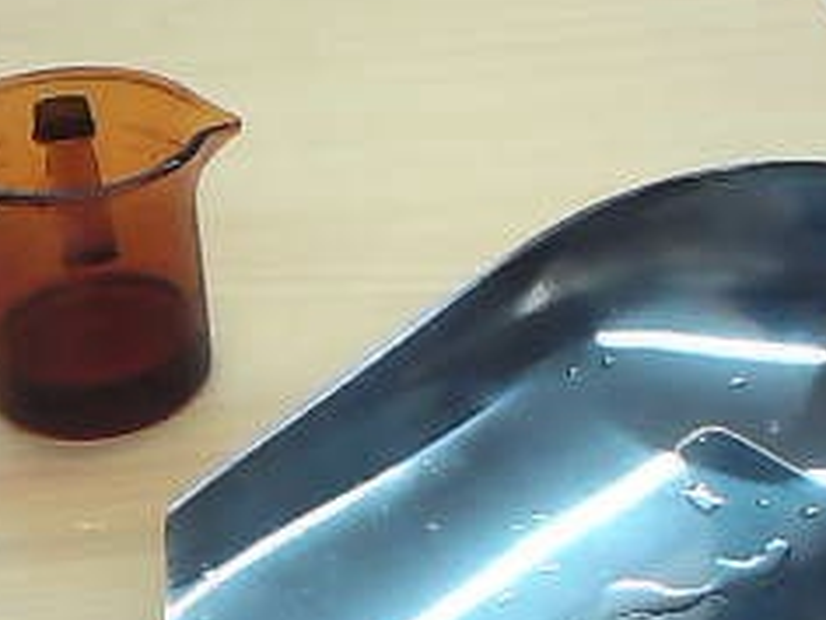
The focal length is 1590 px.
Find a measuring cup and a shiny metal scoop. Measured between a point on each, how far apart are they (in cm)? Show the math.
Measuring cup: pixel (89, 299), depth: about 31.9 cm
Shiny metal scoop: pixel (757, 422), depth: about 30.6 cm
Difference in the image plane: about 13.4 cm
Depth difference = 31.9 - 30.6 = 1.3 cm
Distance = sqrt(difference in the image plane^2 + depth difference^2) = sqrt(13.4^2 + 1.3^2) = 13.5 cm
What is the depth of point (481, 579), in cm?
28.1
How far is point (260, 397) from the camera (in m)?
0.351
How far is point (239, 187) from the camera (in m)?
0.427
